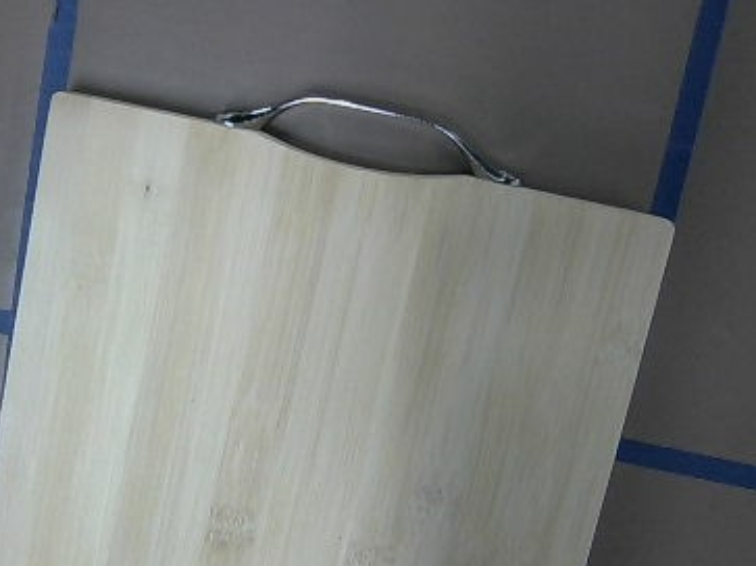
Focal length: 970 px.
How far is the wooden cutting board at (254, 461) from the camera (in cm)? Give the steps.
Actual span ≈ 23.9 cm
Edge pixels: (3, 408), (591, 534)
Span in the image = √((591 - 3)² + (534 - 408)²) = 601 px
Depth = focal length · actual span / span in the image = 970 · 23.9 / 601 = 38.6 cm
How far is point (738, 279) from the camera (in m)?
0.37
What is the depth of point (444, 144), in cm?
37.1
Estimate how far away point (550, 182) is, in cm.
37.2
